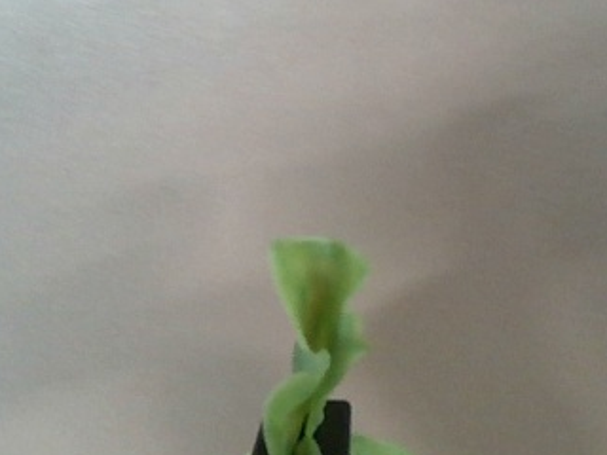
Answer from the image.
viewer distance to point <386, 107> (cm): 21
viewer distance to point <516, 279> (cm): 23
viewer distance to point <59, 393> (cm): 26
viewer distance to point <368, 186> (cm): 22
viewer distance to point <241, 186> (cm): 22
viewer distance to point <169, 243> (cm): 23
